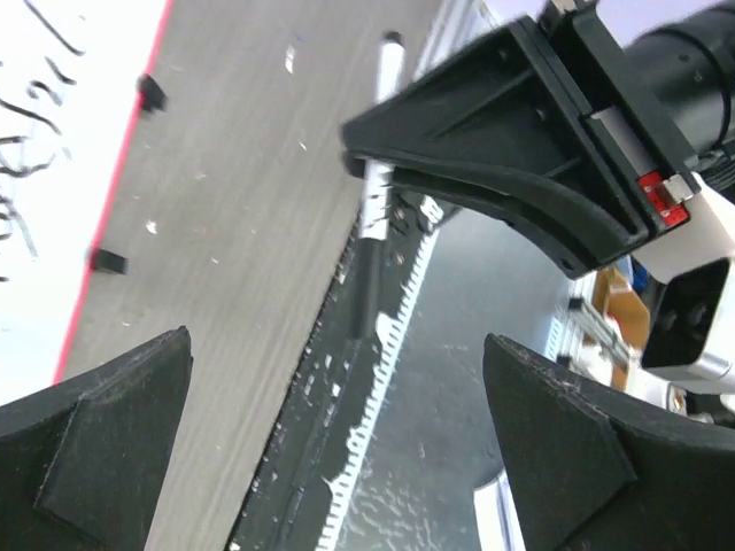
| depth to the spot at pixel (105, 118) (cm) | 33.7 |
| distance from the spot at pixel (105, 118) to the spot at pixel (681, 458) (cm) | 37.7 |
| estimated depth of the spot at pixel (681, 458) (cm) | 6.4 |
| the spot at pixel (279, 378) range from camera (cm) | 49.3 |
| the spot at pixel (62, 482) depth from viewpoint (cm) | 7.8 |
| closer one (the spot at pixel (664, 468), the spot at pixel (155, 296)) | spot at pixel (664, 468) |
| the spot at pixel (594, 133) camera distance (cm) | 18.6 |
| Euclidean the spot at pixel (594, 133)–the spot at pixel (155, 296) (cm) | 35.2 |
